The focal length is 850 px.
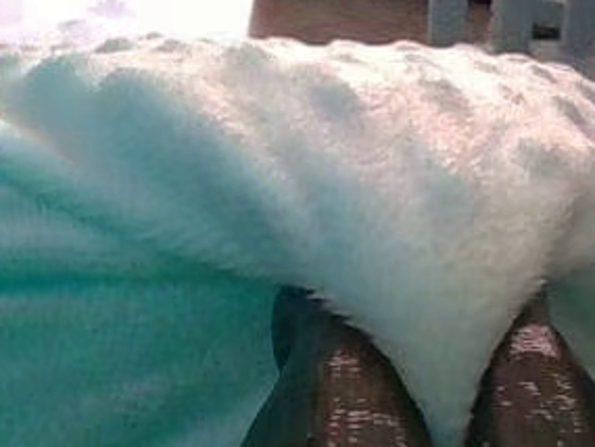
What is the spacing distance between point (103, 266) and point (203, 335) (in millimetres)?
15

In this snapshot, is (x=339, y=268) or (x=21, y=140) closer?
(x=339, y=268)

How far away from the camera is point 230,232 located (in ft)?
0.302

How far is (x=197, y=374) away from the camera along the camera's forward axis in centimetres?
10.0

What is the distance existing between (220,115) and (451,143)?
0.089 feet

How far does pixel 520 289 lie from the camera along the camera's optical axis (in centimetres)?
7.4

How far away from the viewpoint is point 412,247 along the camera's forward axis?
7.6 cm

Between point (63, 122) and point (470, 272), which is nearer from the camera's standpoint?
point (470, 272)

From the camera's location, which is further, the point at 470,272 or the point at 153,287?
the point at 153,287

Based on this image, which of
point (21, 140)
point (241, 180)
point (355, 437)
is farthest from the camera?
point (21, 140)

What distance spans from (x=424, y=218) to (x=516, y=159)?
0.052 ft

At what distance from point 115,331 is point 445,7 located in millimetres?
938

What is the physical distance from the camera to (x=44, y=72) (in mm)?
121

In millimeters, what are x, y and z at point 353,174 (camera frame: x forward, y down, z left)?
(85, -5, -6)

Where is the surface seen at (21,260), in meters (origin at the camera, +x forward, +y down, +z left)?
(0.105, 0.004, 0.033)

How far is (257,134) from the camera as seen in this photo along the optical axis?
0.315 feet

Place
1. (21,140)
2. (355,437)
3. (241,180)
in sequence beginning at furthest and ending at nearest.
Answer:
1. (21,140)
2. (241,180)
3. (355,437)

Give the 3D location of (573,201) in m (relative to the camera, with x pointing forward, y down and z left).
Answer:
(0.086, -0.002, -0.028)

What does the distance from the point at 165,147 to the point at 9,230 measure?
0.023m

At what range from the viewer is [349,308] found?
7.5cm

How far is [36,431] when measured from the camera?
0.098 m

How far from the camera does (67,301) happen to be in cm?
10.4

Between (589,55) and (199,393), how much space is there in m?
1.008
